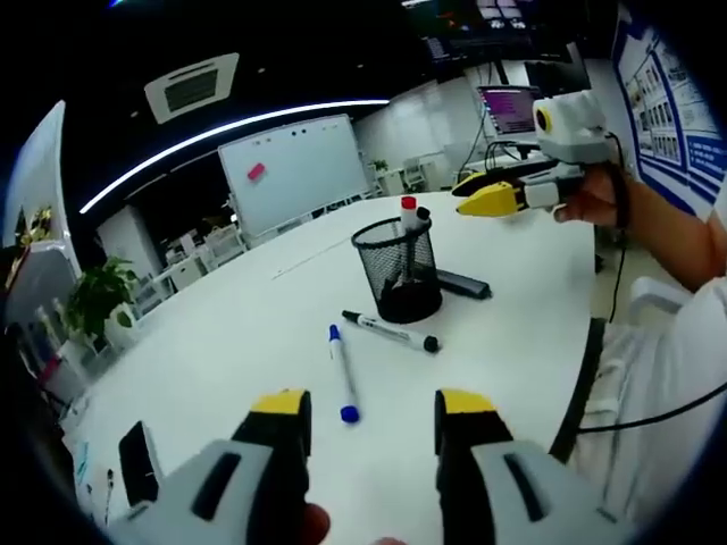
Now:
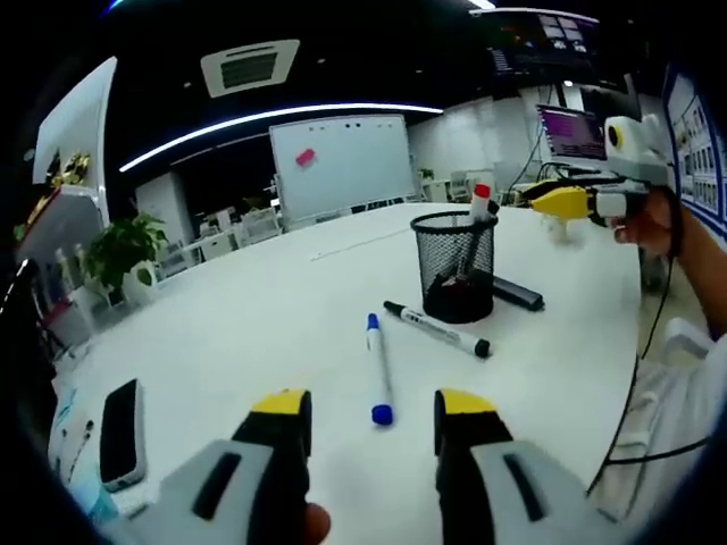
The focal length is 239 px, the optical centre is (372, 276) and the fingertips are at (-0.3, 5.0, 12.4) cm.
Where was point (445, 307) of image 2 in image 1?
[397, 308]
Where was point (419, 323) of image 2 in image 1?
[374, 327]
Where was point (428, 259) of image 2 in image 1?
[374, 268]
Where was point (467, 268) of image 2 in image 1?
[410, 271]
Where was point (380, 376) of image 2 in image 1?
[344, 381]
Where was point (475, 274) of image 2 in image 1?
[423, 270]
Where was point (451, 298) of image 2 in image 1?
[400, 299]
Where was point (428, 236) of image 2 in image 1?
[368, 250]
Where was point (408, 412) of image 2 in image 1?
[371, 410]
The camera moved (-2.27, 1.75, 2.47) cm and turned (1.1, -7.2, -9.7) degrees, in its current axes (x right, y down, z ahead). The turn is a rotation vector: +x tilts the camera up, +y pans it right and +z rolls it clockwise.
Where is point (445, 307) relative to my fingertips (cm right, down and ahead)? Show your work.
Same point in image 1: (397, 308)
Lens distortion: too large to triangulate
Depth by eye ≈ 22.6 cm
Right of the camera ≈ 7.2 cm
Down from the camera ≈ 3.0 cm
From the fingertips = (right, down, depth) − fingertips = (7.2, 3.0, 22.6) − (-0.3, 5.0, 12.4) = (7.5, -2.0, 10.2) cm
Between the fingers? no
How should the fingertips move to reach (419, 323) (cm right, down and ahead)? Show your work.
Same point in image 1: (374, 327)
Lens distortion: too large to triangulate
Depth by eye ≈ 23.0 cm
Right of the camera = (x − centre x) × depth / focal length = (419 − 372) × 23.0 / 239 = 4.5 cm
Down from the camera = (y − centre y) × depth / focal length = (323 − 276) × 23.0 / 239 = 4.5 cm
From the fingertips = (right, down, depth) − fingertips = (4.5, 4.5, 23.0) − (-0.3, 5.0, 12.4) = (4.8, -0.5, 10.6) cm
Between the fingers? no
